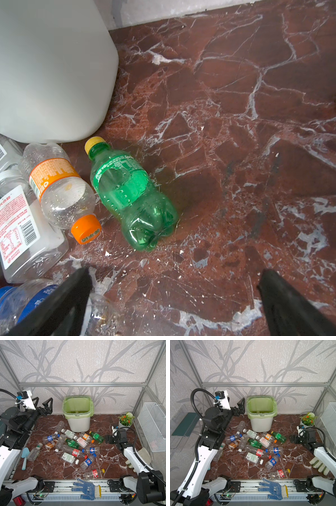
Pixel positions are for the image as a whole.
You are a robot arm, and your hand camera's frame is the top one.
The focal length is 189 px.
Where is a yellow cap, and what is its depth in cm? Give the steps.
Position in the image: (94, 146)
Endpoints: (84, 148), (101, 137)
Apparent size = sqrt((101 - 84)^2 + (148 - 137)^2) = 20 px
Actual size: about 2.6 cm
Distance from the camera = focal length * actual size / apparent size = 189 * 2.6 / 20 = 24.6 cm
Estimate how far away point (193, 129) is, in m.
0.276
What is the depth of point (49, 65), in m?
0.212
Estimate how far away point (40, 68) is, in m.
0.204
